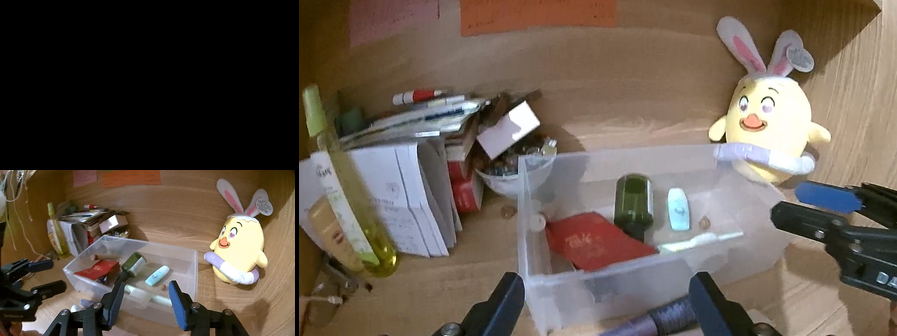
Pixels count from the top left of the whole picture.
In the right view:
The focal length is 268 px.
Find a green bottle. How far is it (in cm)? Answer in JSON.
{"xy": [634, 202], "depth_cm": 26.6}
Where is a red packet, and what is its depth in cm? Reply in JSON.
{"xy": [595, 241], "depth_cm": 21.8}
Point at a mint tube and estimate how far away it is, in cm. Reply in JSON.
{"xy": [678, 209], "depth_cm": 30.4}
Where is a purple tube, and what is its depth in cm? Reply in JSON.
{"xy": [651, 323], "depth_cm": 18.6}
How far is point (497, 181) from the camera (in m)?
0.290
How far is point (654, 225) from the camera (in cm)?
30.6
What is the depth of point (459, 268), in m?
0.243
